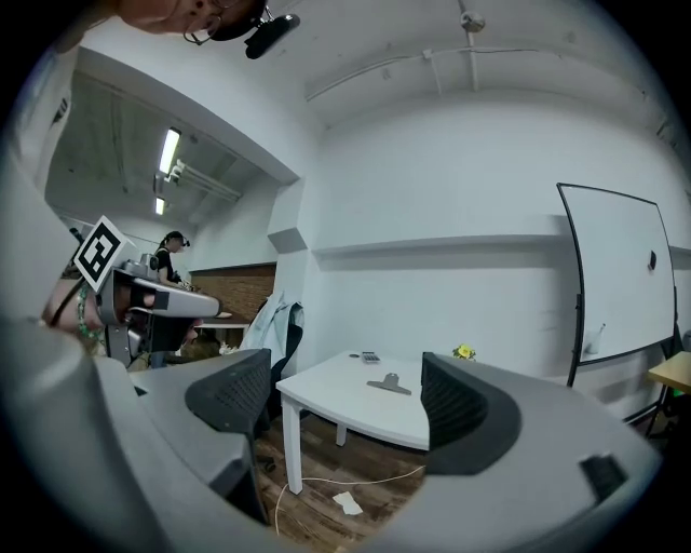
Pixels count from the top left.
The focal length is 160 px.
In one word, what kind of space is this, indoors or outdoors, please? Indoors
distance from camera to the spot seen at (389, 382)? 56 cm
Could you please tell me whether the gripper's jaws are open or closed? The gripper's jaws are open.
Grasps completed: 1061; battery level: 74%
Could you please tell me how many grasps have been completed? 1061 grasps
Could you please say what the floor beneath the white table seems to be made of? The floor seems to be made of wood or wood-look planks.
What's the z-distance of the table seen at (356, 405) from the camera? 44 cm
